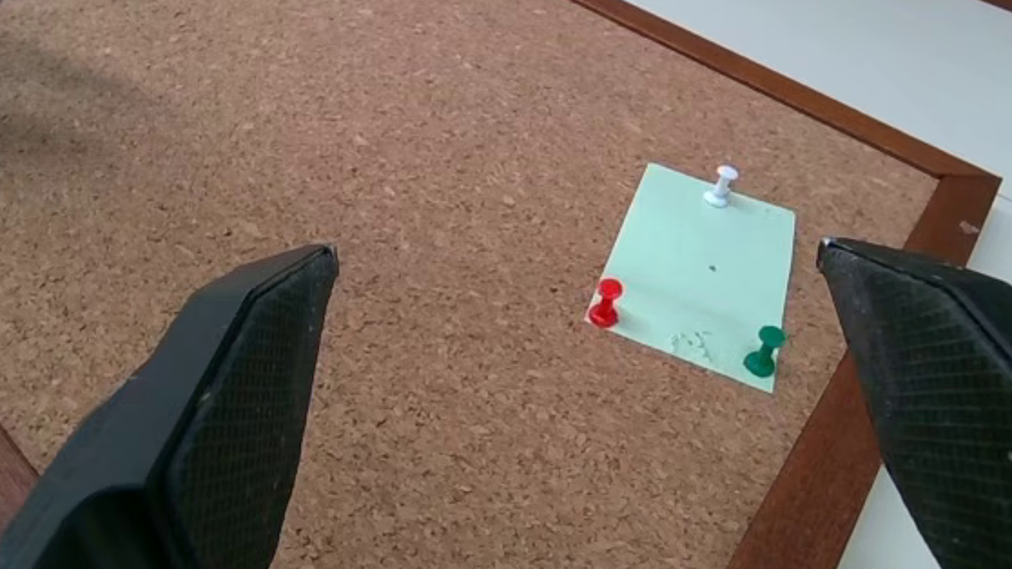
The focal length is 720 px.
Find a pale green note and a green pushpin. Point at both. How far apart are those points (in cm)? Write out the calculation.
Pale green note: at (704, 272), depth ≈ 20.5 cm
Green pushpin: at (760, 363), depth ≈ 18.0 cm
Difference in the image plane ≈ 2.2 cm
Depth difference = 20.5 - 18.0 = 2.5 cm
Total distance = √(difference in the image plane² + depth difference²) = √(2.2² + 2.5²) = 3.3 cm
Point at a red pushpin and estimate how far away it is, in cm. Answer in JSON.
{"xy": [603, 314], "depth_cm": 18.7}
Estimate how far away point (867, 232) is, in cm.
23.0
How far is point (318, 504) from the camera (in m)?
0.14
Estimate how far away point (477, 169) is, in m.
0.23
